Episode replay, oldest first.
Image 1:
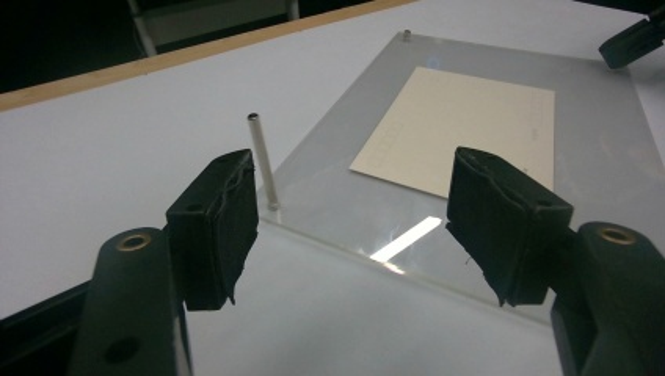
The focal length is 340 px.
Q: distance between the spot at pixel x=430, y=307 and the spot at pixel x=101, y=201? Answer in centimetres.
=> around 21.9 centimetres
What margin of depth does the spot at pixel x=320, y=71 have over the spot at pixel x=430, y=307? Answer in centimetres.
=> around 19.7 centimetres
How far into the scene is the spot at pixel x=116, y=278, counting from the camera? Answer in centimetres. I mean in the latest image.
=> around 6.1 centimetres
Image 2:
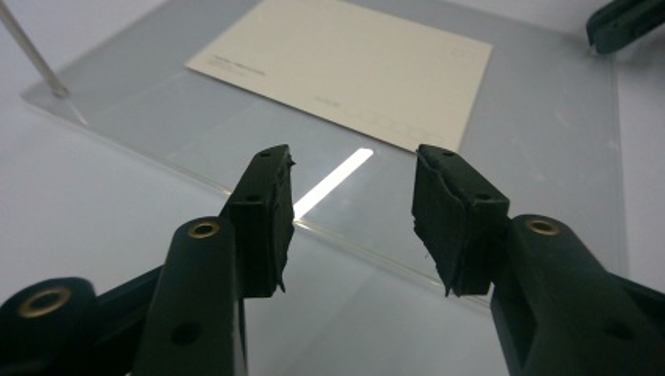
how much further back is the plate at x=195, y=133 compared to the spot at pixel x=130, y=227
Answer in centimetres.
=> around 3.6 centimetres
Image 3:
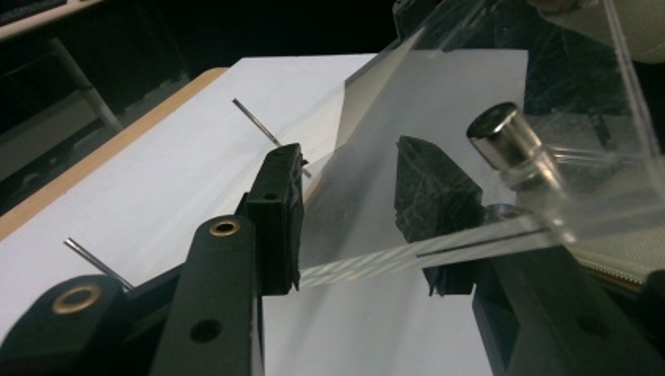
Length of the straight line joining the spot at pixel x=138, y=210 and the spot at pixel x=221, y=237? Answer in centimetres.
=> around 35.0 centimetres
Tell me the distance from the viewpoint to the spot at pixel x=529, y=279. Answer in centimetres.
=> around 6.4 centimetres
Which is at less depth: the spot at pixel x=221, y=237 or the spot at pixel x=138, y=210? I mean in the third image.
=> the spot at pixel x=221, y=237
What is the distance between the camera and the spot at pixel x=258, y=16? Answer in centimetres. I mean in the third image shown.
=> around 118.0 centimetres
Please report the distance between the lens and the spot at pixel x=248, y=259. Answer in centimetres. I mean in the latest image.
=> around 6.9 centimetres
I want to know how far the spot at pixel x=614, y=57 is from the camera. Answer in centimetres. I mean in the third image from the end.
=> around 33.8 centimetres
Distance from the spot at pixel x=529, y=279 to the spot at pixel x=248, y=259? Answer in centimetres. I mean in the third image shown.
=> around 5.5 centimetres
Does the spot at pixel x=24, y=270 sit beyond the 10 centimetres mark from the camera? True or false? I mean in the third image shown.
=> true
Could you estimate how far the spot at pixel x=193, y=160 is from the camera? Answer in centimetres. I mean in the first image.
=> around 25.8 centimetres
